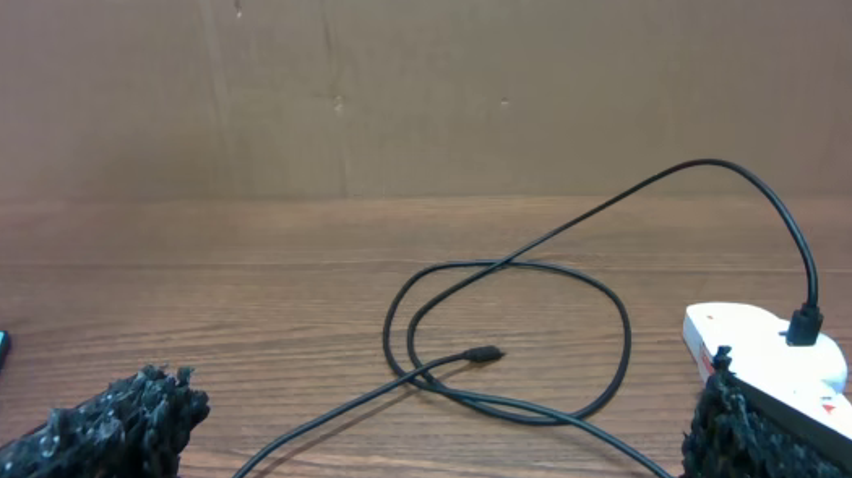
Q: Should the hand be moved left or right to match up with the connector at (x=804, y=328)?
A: Right.
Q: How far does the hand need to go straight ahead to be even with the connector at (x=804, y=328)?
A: 6.3 in.
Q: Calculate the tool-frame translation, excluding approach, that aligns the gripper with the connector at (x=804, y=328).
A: Right by 7.6 in, down by 4.2 in.
